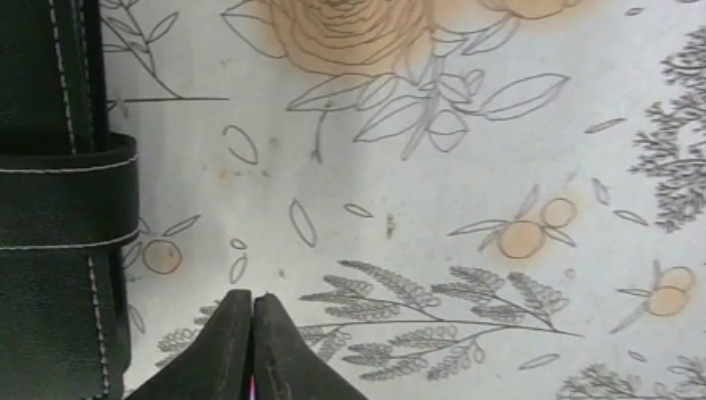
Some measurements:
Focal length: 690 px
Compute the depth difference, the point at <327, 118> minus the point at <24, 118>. 0.033 meters
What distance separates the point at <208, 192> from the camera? 0.158 meters
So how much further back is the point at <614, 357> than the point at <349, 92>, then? 0.043 meters
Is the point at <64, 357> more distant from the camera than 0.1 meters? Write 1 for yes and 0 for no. 1
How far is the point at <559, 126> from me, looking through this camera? 0.171 meters
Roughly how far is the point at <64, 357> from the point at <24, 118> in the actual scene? 0.055 meters
